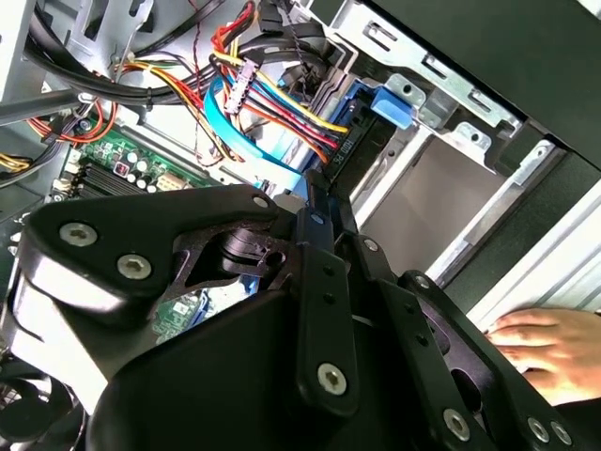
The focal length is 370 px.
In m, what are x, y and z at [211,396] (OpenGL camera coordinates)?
(-0.015, -0.029, -0.061)

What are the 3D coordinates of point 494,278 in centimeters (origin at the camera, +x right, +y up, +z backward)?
(8.8, -2.5, -16.6)

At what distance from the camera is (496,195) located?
0.157 metres

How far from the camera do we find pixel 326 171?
15.9 cm

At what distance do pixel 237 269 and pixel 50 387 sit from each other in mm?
324

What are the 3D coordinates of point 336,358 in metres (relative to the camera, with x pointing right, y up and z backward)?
(0.007, -0.025, -0.070)

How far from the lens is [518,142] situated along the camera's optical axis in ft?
0.478

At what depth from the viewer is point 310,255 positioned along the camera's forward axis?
97 millimetres

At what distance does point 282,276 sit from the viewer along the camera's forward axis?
103 mm

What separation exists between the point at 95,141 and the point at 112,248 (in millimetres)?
272

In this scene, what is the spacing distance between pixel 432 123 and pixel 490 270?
7.0 centimetres

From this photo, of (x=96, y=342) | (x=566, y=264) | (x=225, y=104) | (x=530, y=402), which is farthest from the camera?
(x=566, y=264)

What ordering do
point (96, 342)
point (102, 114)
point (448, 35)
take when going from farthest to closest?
point (102, 114)
point (448, 35)
point (96, 342)

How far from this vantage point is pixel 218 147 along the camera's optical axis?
0.291 meters

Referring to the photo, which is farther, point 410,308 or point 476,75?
point 476,75

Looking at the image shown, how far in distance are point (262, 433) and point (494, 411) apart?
0.059 m

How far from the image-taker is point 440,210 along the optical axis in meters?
0.225

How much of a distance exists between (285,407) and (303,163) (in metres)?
0.121

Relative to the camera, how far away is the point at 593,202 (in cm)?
33.8

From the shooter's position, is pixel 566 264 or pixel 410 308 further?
pixel 566 264

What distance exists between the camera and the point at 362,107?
156 millimetres

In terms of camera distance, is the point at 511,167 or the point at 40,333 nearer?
the point at 40,333

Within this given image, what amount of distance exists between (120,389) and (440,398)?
58mm
